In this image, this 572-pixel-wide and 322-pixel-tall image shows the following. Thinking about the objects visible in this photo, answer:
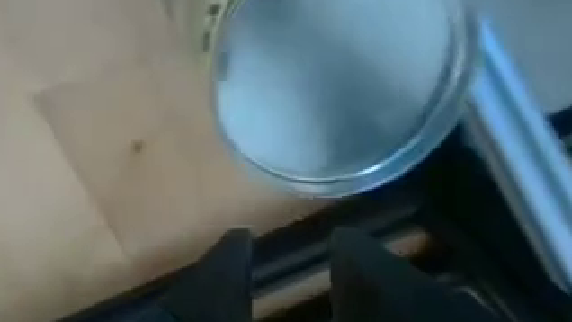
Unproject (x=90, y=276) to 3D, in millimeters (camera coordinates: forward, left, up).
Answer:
(265, 91, -54)

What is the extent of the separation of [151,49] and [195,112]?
0.033 meters

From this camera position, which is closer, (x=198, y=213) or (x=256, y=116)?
(x=256, y=116)

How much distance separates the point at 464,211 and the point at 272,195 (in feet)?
0.280

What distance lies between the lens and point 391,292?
0.260 ft

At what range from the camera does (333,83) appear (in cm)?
14.0

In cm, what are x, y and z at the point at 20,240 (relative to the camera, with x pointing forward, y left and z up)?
(24.4, 11.6, -3.5)

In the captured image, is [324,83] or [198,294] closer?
[198,294]

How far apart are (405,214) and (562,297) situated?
83 mm

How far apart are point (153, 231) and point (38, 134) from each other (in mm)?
69

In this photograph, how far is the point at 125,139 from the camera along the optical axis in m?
0.236

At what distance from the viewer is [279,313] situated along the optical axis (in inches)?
11.52

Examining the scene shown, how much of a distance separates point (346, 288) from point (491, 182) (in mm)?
167

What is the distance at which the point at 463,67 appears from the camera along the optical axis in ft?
0.502

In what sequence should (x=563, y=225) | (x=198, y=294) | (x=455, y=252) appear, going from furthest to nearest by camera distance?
(x=455, y=252)
(x=563, y=225)
(x=198, y=294)

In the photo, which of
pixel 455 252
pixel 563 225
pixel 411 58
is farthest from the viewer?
pixel 455 252

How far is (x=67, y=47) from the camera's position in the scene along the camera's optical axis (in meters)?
0.210

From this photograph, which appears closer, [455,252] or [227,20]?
[227,20]

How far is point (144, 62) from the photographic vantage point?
0.730 feet

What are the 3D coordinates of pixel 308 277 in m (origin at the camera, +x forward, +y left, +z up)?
(0.281, -0.010, -0.056)

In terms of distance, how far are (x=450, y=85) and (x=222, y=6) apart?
6.3 cm

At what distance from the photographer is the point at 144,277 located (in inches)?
10.81

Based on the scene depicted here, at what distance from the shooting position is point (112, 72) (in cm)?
22.0
